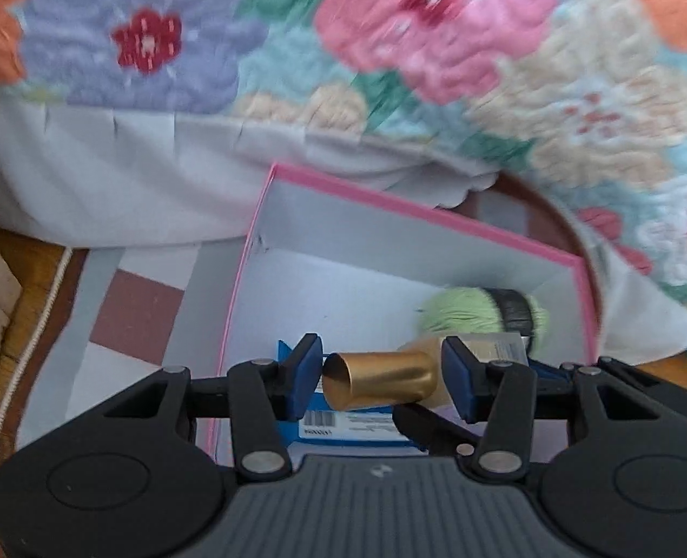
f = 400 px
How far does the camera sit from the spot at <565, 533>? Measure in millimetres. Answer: Close to 43 mm.
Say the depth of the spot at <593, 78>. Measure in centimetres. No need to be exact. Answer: The depth is 19 cm.
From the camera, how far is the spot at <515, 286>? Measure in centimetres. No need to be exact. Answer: I'd say 37 cm.
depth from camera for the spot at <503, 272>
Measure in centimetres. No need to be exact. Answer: Roughly 36 cm.
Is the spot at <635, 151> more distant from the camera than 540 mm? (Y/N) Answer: N
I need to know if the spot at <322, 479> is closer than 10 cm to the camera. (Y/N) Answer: Y
